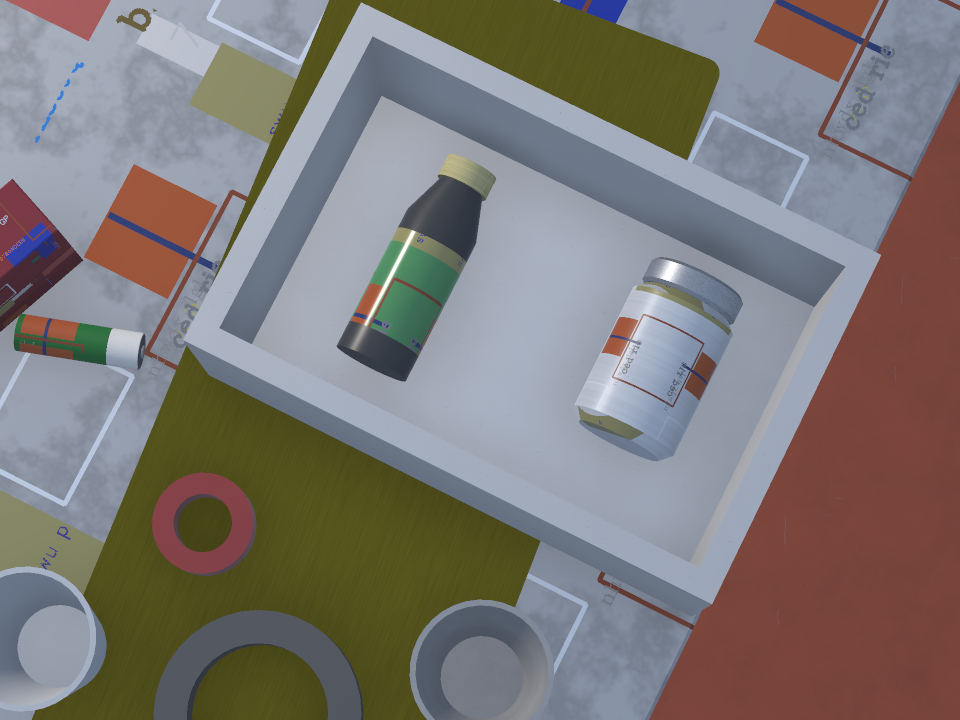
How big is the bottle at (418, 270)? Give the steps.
Actual size ≈ 12.7 cm
Edges: (369, 367), (474, 163)
Apparent size = √((474 − 369)² + (367 − 163)²) = 229 px
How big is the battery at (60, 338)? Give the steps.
Actual size ≈ 7.2 cm
Edges: (15, 331), (144, 352)
Apparent size = √((144 − 15)² + (352 − 331)²) = 131 px
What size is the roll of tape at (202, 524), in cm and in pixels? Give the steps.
Actual size ≈ 5.6 cm
Edges: (152, 524), (255, 524)
Apparent size = 255 − 152 = 103 px
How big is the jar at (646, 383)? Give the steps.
Actual size ≈ 10.6 cm
Edges: (616, 445), (703, 271)
Apparent size = √((703 − 616)² + (445 − 271)²) = 195 px
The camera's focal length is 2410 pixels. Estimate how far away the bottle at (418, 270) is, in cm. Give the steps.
Distance from the camera = focal length × actual size ÷ apparent size = 2410 × 12.7 ÷ 229 = 133.7 cm
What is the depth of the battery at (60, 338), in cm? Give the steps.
Distance from the camera = focal length × actual size ÷ apparent size = 2410 × 7.2 ÷ 131 = 132.5 cm
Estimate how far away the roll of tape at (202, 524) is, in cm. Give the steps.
Distance from the camera = focal length × actual size ÷ apparent size = 2410 × 5.6 ÷ 103 = 131.0 cm
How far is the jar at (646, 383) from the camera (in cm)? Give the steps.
Distance from the camera = focal length × actual size ÷ apparent size = 2410 × 10.6 ÷ 195 = 131.0 cm
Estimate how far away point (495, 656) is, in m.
1.320
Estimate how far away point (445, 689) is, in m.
1.317
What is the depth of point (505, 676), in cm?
131.8
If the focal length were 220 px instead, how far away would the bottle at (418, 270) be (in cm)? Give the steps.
Distance from the camera = focal length × actual size ÷ apparent size = 220 × 12.7 ÷ 229 = 12.2 cm
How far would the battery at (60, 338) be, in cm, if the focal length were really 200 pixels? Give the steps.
Distance from the camera = focal length × actual size ÷ apparent size = 200 × 7.2 ÷ 131 = 11.0 cm
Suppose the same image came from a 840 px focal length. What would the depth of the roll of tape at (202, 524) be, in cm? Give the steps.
Distance from the camera = focal length × actual size ÷ apparent size = 840 × 5.6 ÷ 103 = 45.7 cm
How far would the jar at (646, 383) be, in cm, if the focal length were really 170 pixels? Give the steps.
Distance from the camera = focal length × actual size ÷ apparent size = 170 × 10.6 ÷ 195 = 9.2 cm
